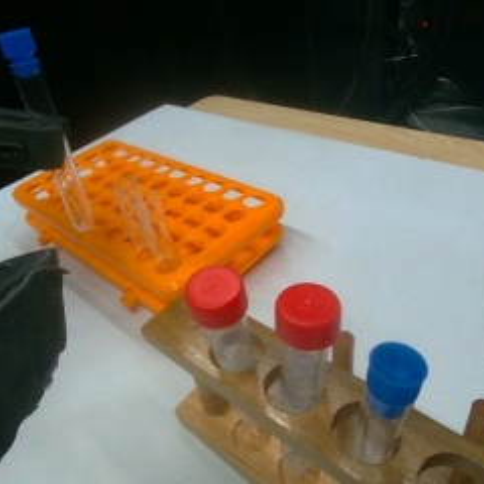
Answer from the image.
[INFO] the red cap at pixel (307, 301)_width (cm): 1.9
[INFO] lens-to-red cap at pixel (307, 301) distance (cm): 13.8
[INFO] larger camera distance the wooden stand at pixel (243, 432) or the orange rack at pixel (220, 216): orange rack
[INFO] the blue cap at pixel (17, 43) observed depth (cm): 21.7
